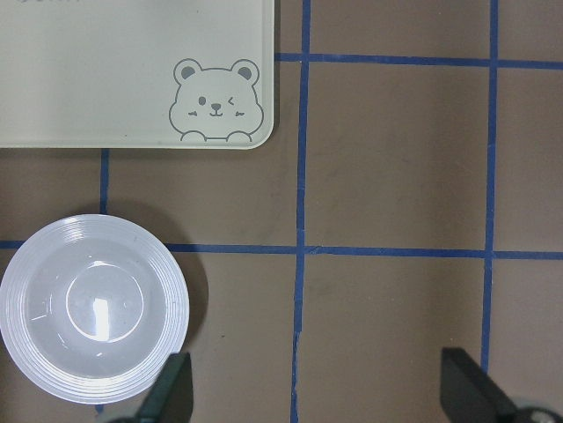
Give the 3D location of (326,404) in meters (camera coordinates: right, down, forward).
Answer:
(0.050, 0.246, 0.513)

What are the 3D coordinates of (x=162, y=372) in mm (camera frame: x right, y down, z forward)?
(-40, 52, 130)

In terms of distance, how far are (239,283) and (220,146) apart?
0.172 m

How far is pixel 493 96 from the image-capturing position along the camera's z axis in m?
0.512

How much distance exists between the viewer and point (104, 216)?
0.475m

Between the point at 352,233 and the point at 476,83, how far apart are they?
0.804 ft

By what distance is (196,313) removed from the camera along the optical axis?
20.02 inches

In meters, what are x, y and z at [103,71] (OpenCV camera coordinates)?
(-0.226, -0.169, 0.500)

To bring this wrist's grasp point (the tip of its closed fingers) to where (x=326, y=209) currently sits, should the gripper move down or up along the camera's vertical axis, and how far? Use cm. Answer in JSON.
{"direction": "up", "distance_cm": 5.9}

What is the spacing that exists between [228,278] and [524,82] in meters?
0.448

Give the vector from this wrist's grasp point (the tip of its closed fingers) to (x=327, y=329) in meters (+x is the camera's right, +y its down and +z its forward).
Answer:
(0.041, 0.091, 0.352)

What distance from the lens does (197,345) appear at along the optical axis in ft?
1.670

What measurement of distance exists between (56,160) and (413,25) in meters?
0.474

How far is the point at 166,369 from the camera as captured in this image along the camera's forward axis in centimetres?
13.2

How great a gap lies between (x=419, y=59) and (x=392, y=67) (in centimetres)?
3.5

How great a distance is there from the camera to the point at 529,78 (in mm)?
512

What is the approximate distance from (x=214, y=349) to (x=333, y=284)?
171 mm

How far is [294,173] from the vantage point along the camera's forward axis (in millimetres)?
508

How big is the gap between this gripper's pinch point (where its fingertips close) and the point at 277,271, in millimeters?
351

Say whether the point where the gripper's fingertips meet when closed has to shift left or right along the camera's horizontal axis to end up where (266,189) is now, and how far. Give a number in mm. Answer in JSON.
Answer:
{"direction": "left", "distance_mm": 37}

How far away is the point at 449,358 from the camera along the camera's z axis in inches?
5.52

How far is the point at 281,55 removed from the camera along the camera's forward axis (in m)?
0.505
